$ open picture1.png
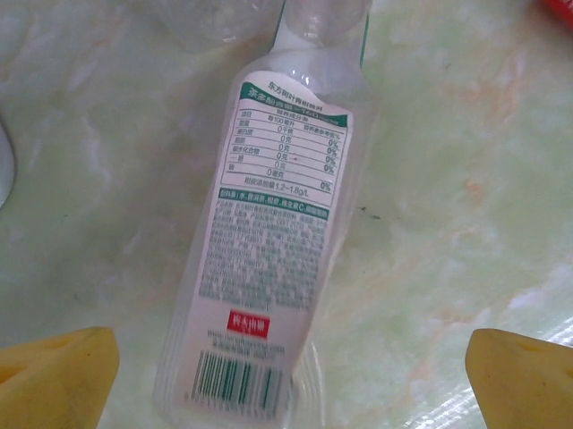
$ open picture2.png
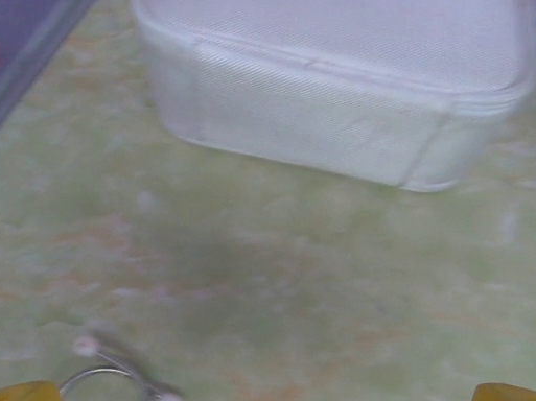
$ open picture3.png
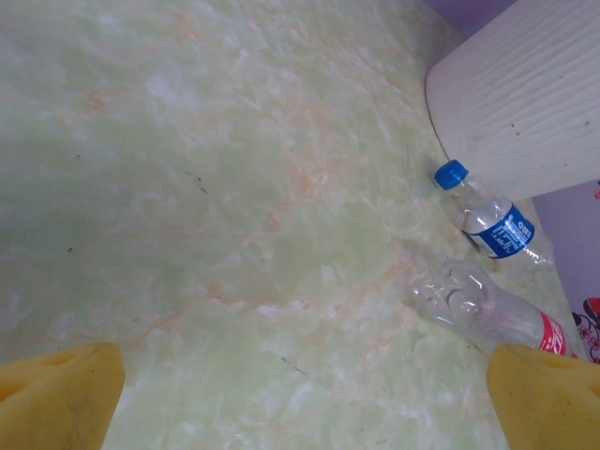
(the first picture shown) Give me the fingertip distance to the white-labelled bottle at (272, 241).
Approximately 25 millimeters.
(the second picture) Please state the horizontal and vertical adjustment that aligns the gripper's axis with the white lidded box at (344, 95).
The move is 45 millimeters right and 34 millimeters up.
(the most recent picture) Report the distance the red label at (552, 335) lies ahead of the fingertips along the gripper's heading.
About 177 millimeters, forward only.
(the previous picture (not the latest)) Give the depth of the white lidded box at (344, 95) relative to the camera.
Its depth is about 244 millimeters.
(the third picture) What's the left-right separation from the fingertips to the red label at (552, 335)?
It's 226 millimeters right.
